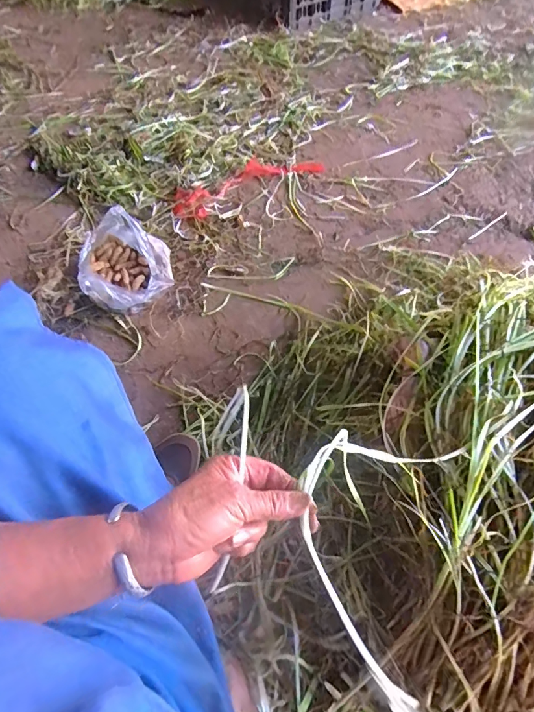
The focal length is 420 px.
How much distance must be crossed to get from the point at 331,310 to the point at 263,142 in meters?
0.655

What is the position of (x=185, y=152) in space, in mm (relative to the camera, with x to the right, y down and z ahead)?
(-223, -561, 1152)

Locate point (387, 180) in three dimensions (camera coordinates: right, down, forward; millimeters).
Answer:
(335, -488, 1159)

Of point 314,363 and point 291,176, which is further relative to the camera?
point 291,176

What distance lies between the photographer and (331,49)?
5.315 feet

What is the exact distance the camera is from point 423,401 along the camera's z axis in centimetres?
55.3

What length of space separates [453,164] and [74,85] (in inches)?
52.48

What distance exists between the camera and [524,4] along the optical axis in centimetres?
189.4

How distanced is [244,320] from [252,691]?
0.623 metres

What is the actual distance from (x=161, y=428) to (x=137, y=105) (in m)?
1.173

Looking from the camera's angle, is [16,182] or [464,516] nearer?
[464,516]

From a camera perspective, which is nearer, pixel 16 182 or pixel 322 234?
pixel 322 234

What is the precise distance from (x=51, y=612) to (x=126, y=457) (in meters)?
0.168

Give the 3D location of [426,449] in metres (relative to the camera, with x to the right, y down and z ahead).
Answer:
(0.197, 0.115, 0.515)

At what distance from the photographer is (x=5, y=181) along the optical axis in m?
1.154

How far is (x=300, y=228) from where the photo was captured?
105.7 centimetres

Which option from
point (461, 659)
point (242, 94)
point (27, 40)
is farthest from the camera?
point (27, 40)

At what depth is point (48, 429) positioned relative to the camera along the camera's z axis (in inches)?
13.17

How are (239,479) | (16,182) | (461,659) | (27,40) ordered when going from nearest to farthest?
1. (239,479)
2. (461,659)
3. (16,182)
4. (27,40)

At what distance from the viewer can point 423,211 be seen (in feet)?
3.594

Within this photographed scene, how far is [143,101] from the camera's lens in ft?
4.584

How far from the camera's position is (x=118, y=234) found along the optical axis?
3.051ft

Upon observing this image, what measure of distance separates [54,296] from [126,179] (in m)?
0.402
